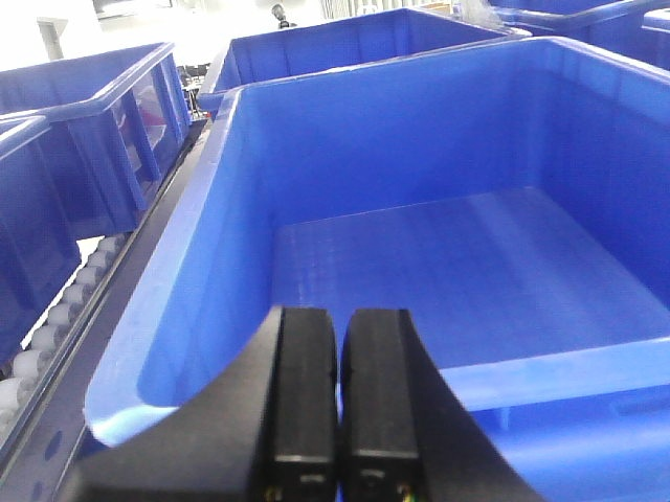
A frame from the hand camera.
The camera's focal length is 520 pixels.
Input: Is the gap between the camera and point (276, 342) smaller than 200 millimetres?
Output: yes
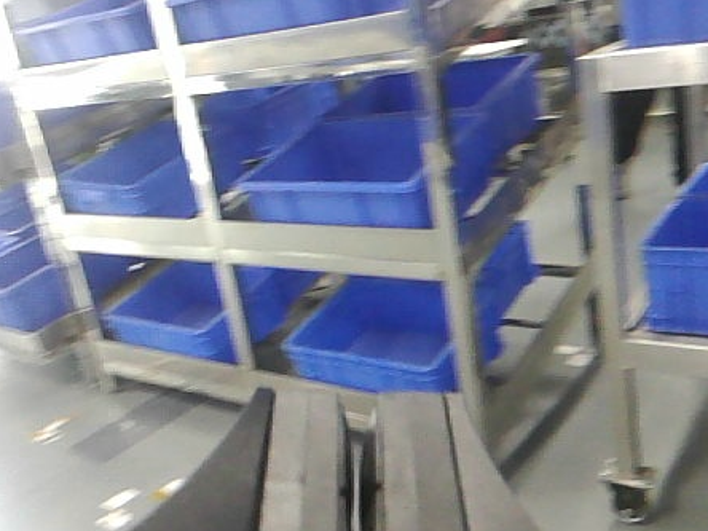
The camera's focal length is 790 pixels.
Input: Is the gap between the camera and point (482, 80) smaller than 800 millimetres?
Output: no
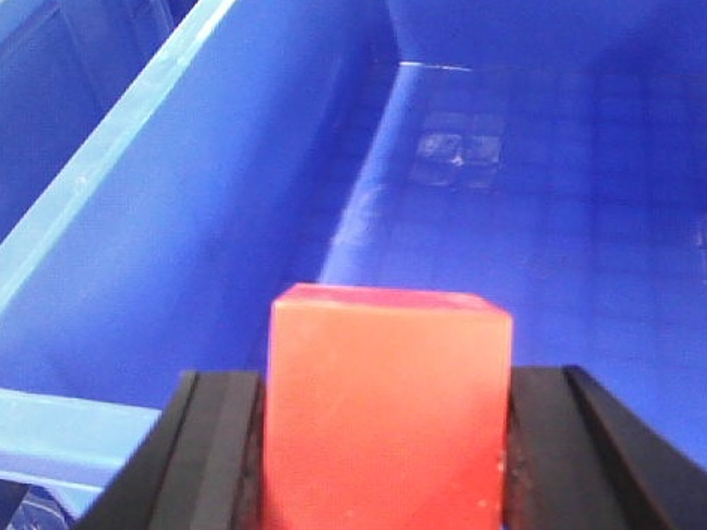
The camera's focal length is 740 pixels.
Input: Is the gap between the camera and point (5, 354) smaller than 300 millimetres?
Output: yes
